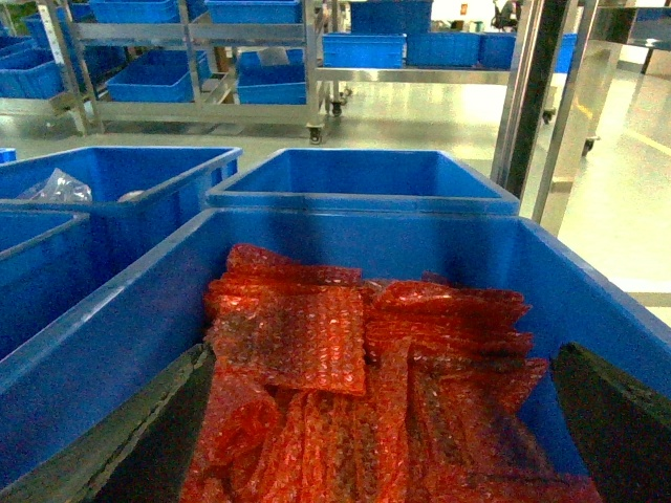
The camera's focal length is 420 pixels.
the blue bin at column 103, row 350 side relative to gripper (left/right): Left.
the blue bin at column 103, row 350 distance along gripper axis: 11.5 cm.
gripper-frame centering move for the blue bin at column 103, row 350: Left 15.6 cm, down 10.4 cm.
